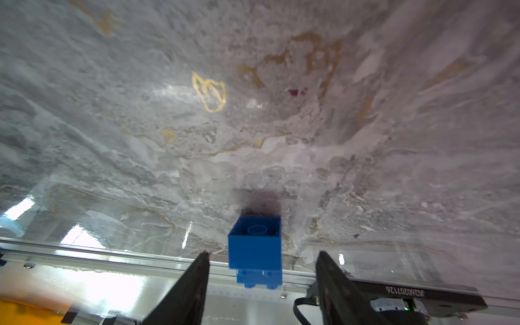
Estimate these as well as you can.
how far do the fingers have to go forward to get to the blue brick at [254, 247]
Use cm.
1.1 centimeters
